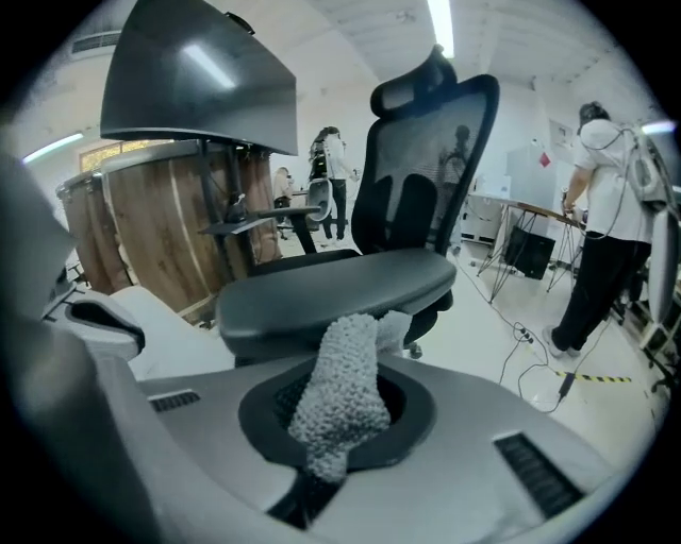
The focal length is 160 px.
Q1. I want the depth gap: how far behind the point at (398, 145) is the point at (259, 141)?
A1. About 31.5cm.

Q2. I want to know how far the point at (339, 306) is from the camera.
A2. About 10.0cm.

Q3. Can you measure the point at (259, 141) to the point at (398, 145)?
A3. About 80.8cm.

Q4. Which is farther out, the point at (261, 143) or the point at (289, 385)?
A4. The point at (261, 143).

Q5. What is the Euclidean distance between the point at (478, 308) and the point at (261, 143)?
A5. About 179.6cm.

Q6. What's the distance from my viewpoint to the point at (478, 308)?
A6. About 93.5cm.

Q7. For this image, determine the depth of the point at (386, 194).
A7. About 47.8cm.

